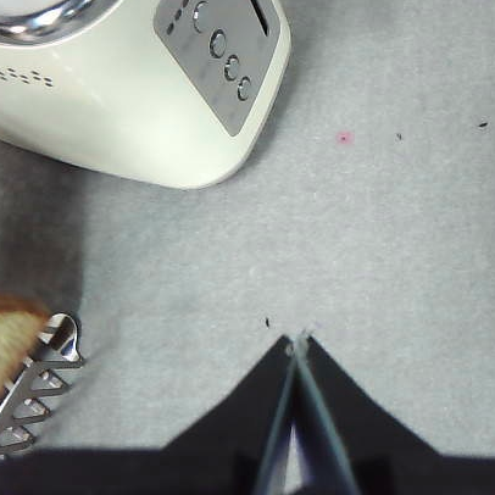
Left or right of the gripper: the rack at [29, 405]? Left.
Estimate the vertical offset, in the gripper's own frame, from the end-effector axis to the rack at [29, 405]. Down: 15.6 centimeters.
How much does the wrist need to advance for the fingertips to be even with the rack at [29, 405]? 17.8 centimeters.
